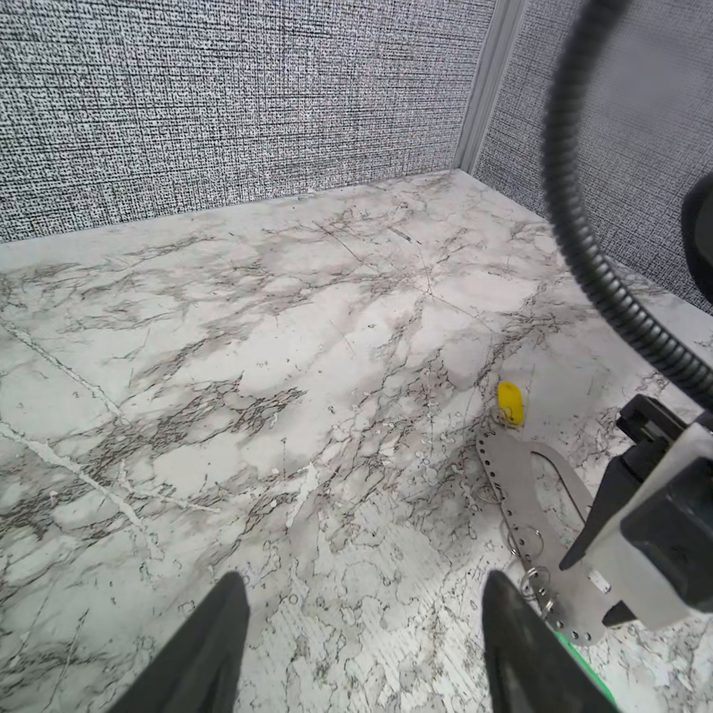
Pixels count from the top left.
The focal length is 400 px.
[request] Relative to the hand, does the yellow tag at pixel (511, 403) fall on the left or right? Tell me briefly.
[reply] Right for the yellow tag at pixel (511, 403).
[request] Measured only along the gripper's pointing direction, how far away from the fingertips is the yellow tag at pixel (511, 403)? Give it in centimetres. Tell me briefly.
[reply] Something like 24.8 centimeters.
